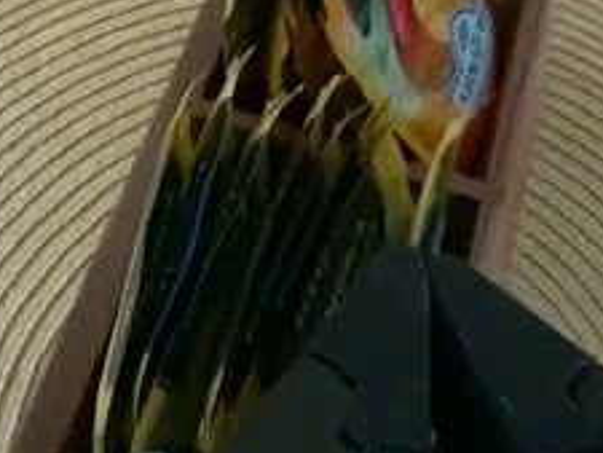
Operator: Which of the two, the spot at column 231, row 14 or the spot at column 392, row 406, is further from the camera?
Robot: spot at column 231, row 14
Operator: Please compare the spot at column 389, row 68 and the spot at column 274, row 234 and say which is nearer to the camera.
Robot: spot at column 274, row 234
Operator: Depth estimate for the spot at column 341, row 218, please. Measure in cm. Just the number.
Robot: 14.9
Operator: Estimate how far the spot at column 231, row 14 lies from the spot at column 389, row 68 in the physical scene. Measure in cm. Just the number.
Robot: 3.3
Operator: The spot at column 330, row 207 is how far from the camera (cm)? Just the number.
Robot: 14.9
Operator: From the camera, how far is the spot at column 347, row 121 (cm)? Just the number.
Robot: 15.6
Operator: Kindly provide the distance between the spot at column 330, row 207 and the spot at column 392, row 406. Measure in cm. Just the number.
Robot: 8.2
